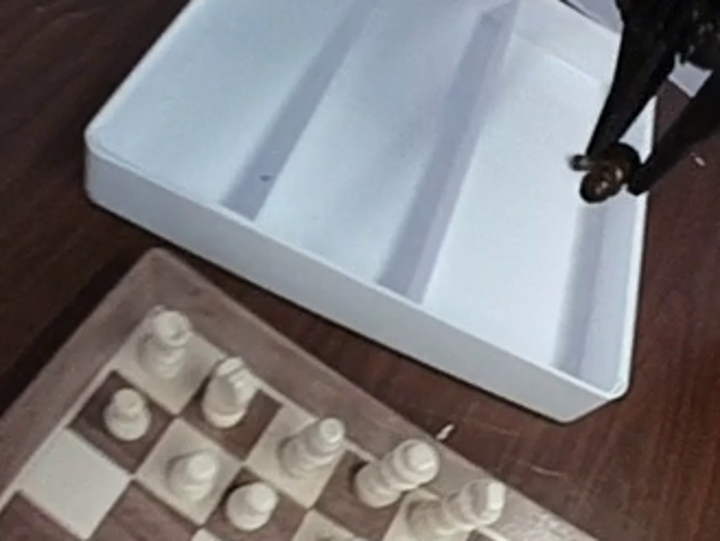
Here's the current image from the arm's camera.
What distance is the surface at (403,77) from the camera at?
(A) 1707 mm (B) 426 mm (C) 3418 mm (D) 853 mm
B
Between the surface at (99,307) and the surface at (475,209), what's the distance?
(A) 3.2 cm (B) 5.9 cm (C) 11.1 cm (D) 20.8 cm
D
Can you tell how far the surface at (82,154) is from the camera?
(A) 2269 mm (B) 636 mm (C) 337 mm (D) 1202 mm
C
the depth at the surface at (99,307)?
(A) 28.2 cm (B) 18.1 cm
A
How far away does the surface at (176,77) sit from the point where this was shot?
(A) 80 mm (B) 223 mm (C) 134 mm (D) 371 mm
D
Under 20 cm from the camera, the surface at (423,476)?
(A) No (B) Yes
A
